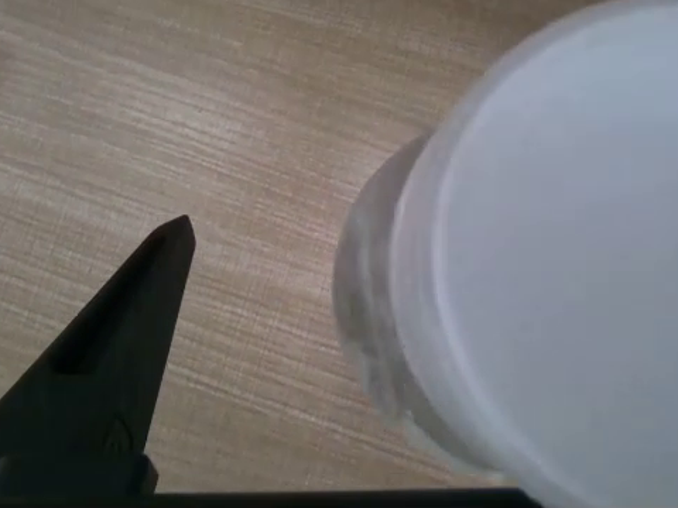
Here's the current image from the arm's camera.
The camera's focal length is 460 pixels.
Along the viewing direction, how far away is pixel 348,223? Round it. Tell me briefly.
Pixel 348,223 sits about 23 centimetres away.
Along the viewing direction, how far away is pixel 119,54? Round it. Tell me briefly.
Pixel 119,54 sits about 25 centimetres away.
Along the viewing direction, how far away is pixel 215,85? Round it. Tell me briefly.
Pixel 215,85 sits about 25 centimetres away.
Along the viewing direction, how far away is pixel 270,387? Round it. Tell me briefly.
Pixel 270,387 sits about 22 centimetres away.
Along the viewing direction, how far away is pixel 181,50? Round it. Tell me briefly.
Pixel 181,50 sits about 25 centimetres away.
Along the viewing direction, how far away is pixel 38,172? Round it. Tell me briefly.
Pixel 38,172 sits about 25 centimetres away.
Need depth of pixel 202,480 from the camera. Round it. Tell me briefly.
Looks like 22 centimetres.
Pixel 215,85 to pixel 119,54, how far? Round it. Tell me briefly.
Best guess: 6 centimetres.
